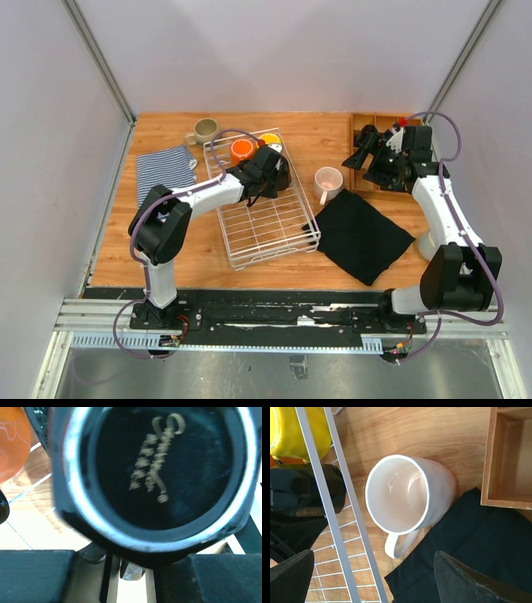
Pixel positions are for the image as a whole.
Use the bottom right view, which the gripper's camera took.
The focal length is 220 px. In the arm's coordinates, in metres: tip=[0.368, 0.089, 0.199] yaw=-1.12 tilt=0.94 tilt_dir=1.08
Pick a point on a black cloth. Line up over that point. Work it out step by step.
Black cloth: at (499, 551)
Spot straight below the gripper: (457, 528)
Offset right in the image ~ 0.048 m
Offset up in the image ~ -0.020 m
Image right, in the arm's axes = (cos(yaw), sin(yaw)) = (cos(-1.12), sin(-1.12)) = (0.436, -0.900)
Image up, in the arm's axes = (-sin(yaw), cos(yaw)) = (0.900, 0.436)
Move = offset right * image right + offset up * image up = 0.048 * (0.436, -0.900) + (-0.020) * (0.900, 0.436) = (0.003, -0.052) m
New position = tip + move = (0.368, 0.089) + (0.003, -0.052) = (0.371, 0.037) m
Length of the move = sqrt(0.003**2 + (-0.052)**2) = 0.052 m
Already lined up (within 0.02 m)? 0.052 >= 0.02, so no
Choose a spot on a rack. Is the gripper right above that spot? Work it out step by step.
Rack: at (346, 477)
Spot straight below the gripper: (457, 528)
Offset right in the image ~ -0.169 m
Offset up in the image ~ 0.065 m
Image right, in the arm's axes = (cos(yaw), sin(yaw)) = (cos(-1.12), sin(-1.12)) = (0.436, -0.900)
Image up, in the arm's axes = (-sin(yaw), cos(yaw)) = (0.900, 0.436)
Move = offset right * image right + offset up * image up = -0.169 * (0.436, -0.900) + 0.065 * (0.900, 0.436) = (-0.015, 0.180) m
New position = tip + move = (0.368, 0.089) + (-0.015, 0.180) = (0.353, 0.269) m
Length of the move = sqrt((-0.015)**2 + 0.180**2) = 0.181 m
Lined up (within 0.02 m)? 0.181 >= 0.02, so no
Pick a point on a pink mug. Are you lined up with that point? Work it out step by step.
Pink mug: at (404, 494)
Spot straight below the gripper: (457, 528)
Offset right in the image ~ -0.085 m
Offset up in the image ~ 0.039 m
Image right, in the arm's axes = (cos(yaw), sin(yaw)) = (cos(-1.12), sin(-1.12)) = (0.436, -0.900)
Image up, in the arm's axes = (-sin(yaw), cos(yaw)) = (0.900, 0.436)
Move = offset right * image right + offset up * image up = -0.085 * (0.436, -0.900) + 0.039 * (0.900, 0.436) = (-0.002, 0.094) m
New position = tip + move = (0.368, 0.089) + (-0.002, 0.094) = (0.366, 0.183) m
Length of the move = sqrt((-0.002)**2 + 0.094**2) = 0.094 m
Lined up (within 0.02 m)? 0.094 >= 0.02, so no
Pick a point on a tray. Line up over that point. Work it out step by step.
Tray: at (493, 449)
Spot straight below the gripper: (457, 528)
Offset right in the image ~ 0.039 m
Offset up in the image ~ 0.085 m
Image right, in the arm's axes = (cos(yaw), sin(yaw)) = (cos(-1.12), sin(-1.12)) = (0.436, -0.900)
Image up, in the arm's axes = (-sin(yaw), cos(yaw)) = (0.900, 0.436)
Move = offset right * image right + offset up * image up = 0.039 * (0.436, -0.900) + 0.085 * (0.900, 0.436) = (0.094, 0.002) m
New position = tip + move = (0.368, 0.089) + (0.094, 0.002) = (0.462, 0.091) m
Length of the move = sqrt(0.094**2 + 0.002**2) = 0.094 m
Already lined up (within 0.02 m)? 0.094 >= 0.02, so no
